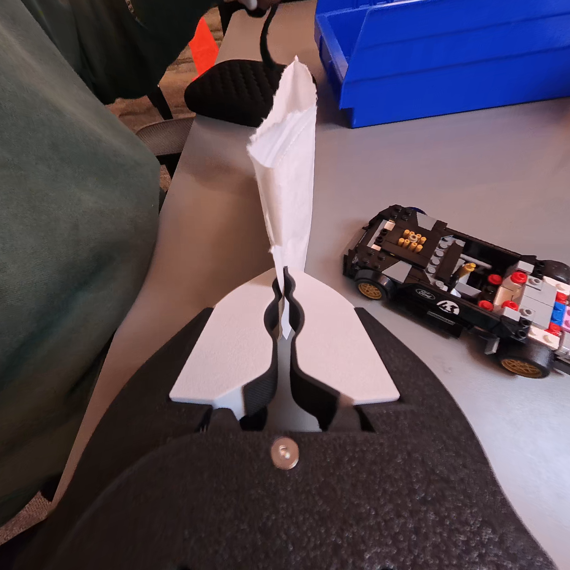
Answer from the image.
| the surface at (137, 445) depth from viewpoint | 0.054 metres |
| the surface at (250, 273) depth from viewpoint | 0.208 metres |
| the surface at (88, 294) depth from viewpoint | 0.171 metres |
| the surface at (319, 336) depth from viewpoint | 0.083 metres |
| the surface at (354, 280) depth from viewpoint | 0.178 metres |
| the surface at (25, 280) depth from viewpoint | 0.137 metres |
